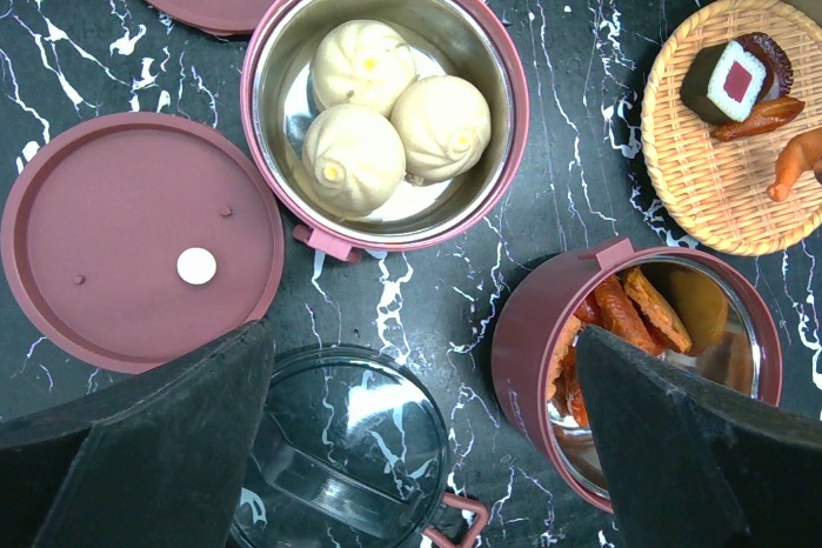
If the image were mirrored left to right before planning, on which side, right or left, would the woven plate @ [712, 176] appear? left
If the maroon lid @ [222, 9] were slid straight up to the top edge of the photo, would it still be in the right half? no
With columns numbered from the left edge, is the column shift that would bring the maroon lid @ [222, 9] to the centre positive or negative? positive
